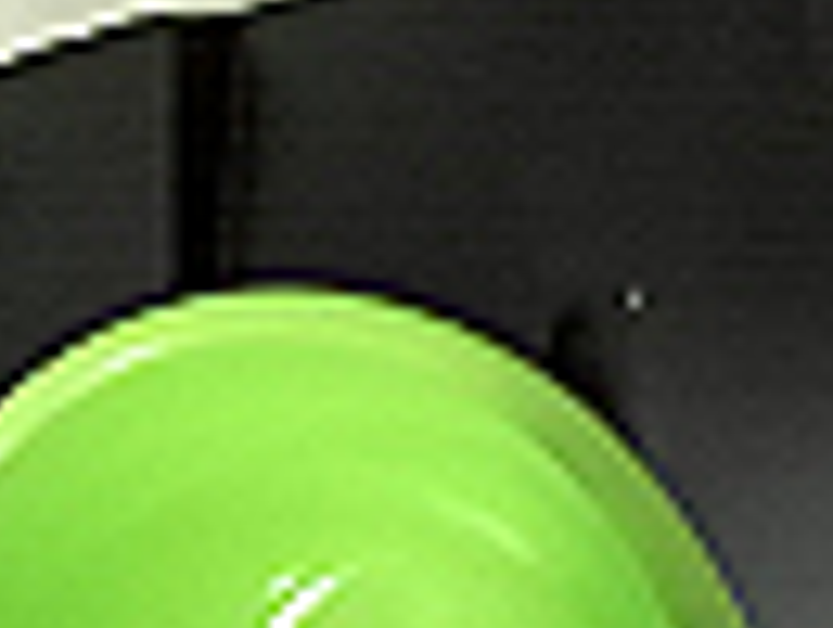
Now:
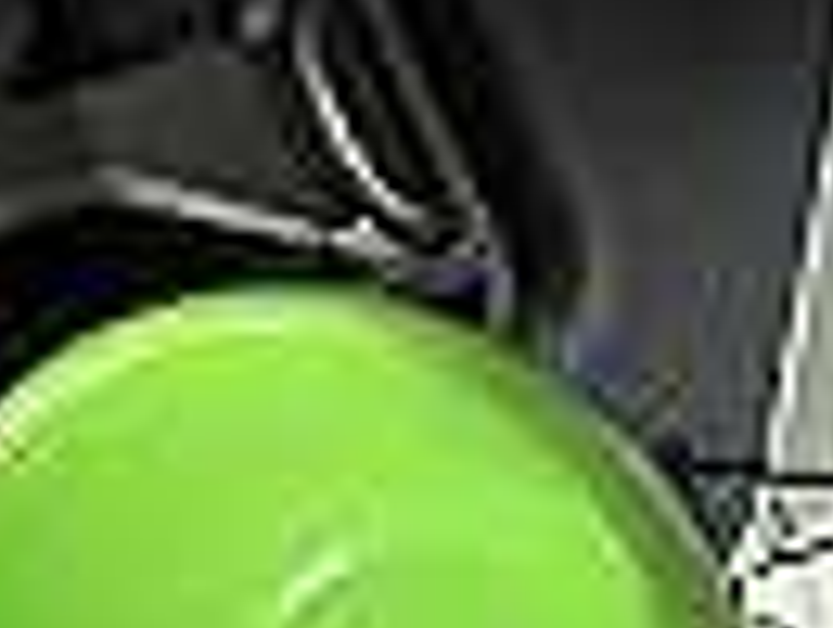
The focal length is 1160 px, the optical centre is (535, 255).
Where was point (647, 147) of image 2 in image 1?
out of view
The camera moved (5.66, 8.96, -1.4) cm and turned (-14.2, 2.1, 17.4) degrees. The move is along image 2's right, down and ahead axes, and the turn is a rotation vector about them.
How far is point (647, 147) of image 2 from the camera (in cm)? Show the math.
Match in image 1: out of view, so can't triangulate
Depth ≈ 44.7 cm
